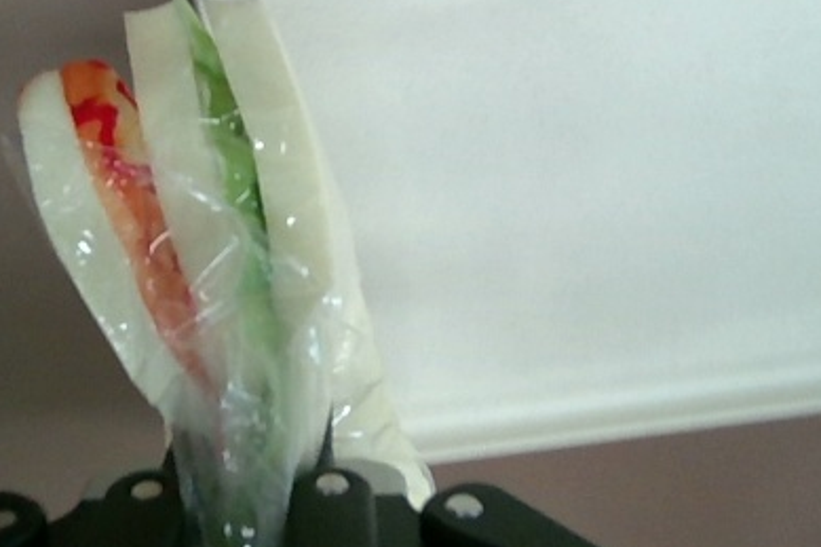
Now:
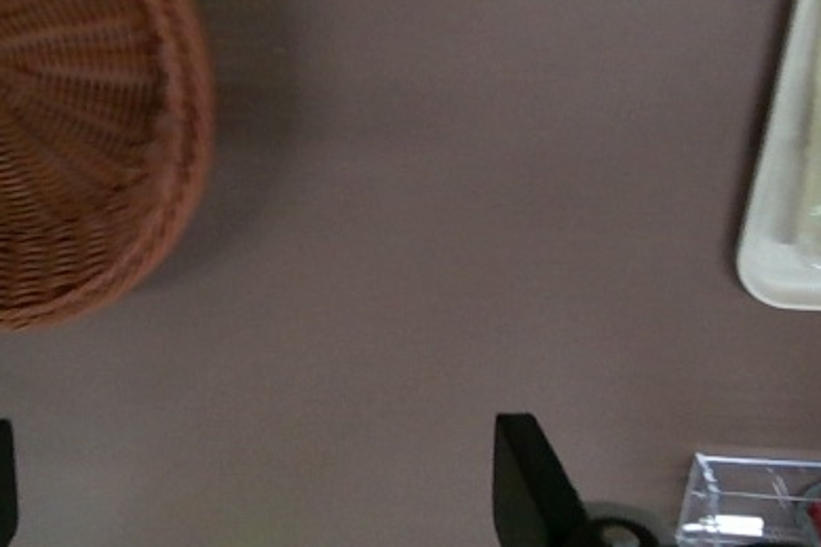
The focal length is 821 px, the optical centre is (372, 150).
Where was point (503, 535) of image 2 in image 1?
on the gripper
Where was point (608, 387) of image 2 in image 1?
out of view
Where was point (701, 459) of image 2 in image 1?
out of view
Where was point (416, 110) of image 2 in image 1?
out of view
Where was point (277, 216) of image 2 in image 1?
out of view
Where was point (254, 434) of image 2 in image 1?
out of view
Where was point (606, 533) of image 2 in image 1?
on the gripper
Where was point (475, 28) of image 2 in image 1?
out of view
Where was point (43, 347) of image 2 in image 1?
out of view
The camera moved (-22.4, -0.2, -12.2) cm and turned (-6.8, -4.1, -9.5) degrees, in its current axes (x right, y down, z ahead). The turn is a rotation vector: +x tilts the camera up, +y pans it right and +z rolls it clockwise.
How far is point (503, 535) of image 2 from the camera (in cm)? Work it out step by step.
In image 1: it moves with the camera, so can't triangulate
Estimated depth ~ 14.3 cm
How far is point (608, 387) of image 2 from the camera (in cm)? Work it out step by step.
In image 1: out of view, so can't triangulate
Estimated depth ~ 49.5 cm
